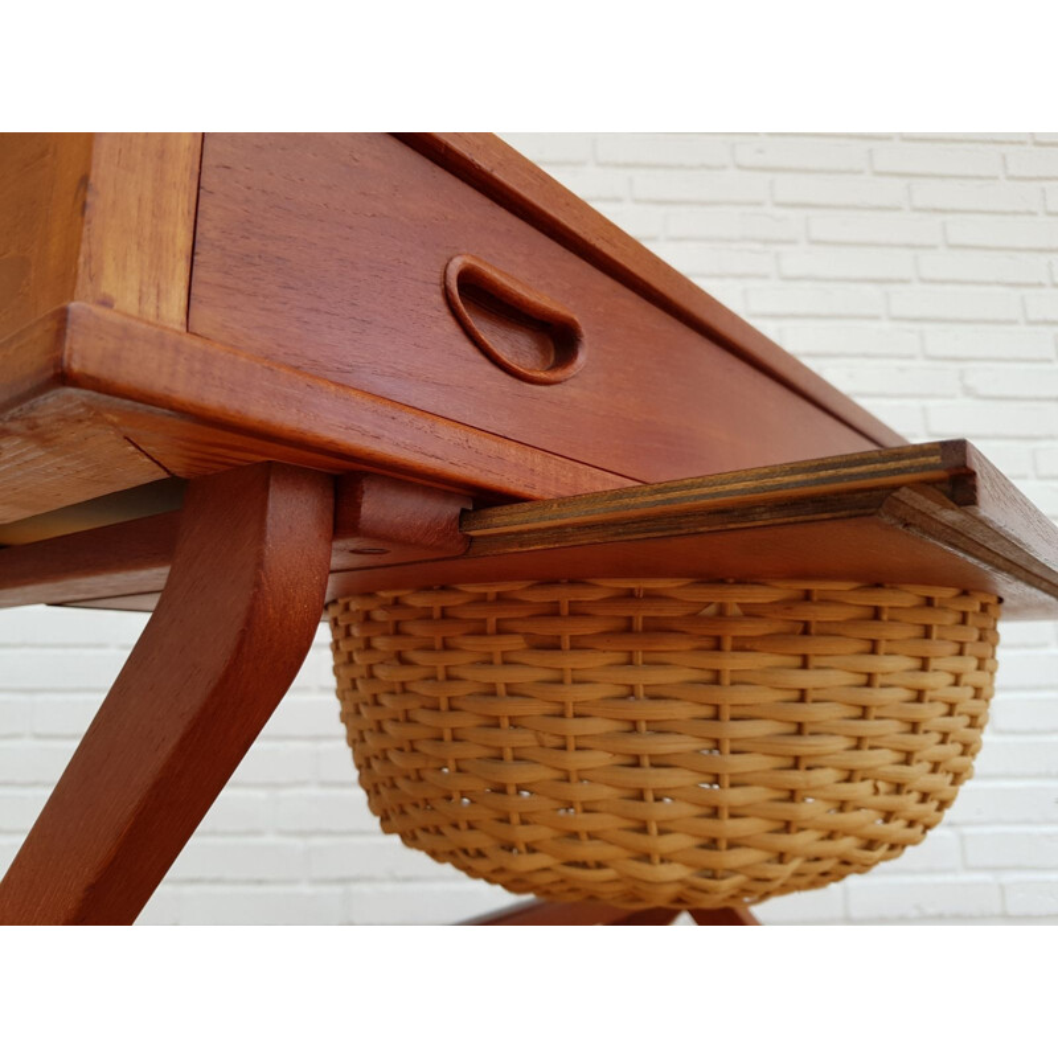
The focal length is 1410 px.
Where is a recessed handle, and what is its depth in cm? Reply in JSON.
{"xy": [515, 322], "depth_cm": 64.6}
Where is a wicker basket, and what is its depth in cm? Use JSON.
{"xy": [661, 728], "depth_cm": 65.9}
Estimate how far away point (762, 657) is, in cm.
65.7
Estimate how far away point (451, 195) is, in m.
0.604
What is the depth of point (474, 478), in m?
0.569
